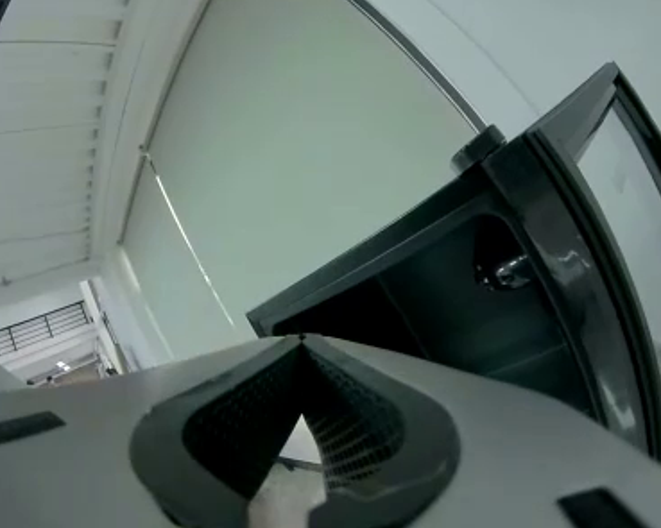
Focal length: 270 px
Give me the depth of point (366, 90). Use a full sentence.

From the look of it, point (366, 90) is 30.0 inches from the camera.

Find the depth of point (153, 244). Use a full sentence.

The distance between the camera and point (153, 244) comes out to 80.1 inches.

Does point (303, 61) sit beyond the 72 inches mark from the camera? True or false?

false

What is the distance between the camera and point (74, 183)? Use a full sentence.

The range from the camera to point (74, 183) is 71.4 inches.

which of point (511, 13) and point (126, 72) does the camera see from farther away
Use a full sentence.

Of point (511, 13) and point (126, 72), the more distant from the viewpoint is point (126, 72).

Is point (337, 97) nearer than 50 inches to the camera or not? True or false?

true

